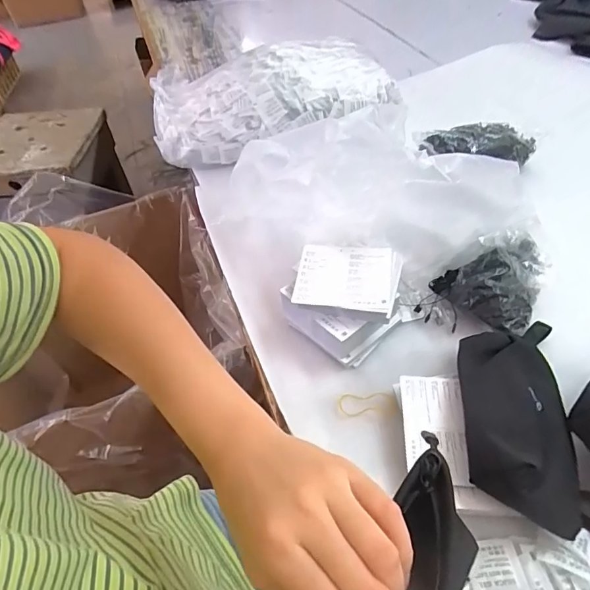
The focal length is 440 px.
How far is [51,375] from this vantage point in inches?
39.08

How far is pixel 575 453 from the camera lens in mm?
369

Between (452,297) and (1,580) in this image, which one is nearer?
(1,580)

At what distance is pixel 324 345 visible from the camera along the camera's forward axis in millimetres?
473

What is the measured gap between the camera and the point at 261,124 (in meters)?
0.721

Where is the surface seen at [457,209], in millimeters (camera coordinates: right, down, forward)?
(178, -94, 478)

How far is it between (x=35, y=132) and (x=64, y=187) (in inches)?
34.58

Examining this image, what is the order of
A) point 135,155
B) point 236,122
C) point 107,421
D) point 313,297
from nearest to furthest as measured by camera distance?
point 313,297, point 107,421, point 236,122, point 135,155

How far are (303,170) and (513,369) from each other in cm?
32.2

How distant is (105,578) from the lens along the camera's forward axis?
0.882 ft

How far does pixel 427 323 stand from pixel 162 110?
2.286 ft

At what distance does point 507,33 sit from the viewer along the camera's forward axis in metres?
1.276

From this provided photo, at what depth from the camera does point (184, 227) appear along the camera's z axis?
96.8 centimetres

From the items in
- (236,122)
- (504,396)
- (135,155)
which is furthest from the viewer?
(135,155)

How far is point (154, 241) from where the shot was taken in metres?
1.021

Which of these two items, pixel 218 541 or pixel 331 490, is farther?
pixel 218 541

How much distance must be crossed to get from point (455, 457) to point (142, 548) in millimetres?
261

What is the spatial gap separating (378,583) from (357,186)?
0.400 m

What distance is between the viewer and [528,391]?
1.265ft

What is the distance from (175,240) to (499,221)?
0.716 meters

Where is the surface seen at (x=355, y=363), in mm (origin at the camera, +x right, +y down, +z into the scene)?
(66, 74, 469)

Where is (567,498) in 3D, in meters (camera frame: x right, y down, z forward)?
(0.210, 0.156, 0.335)

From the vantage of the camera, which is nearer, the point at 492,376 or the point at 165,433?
the point at 492,376
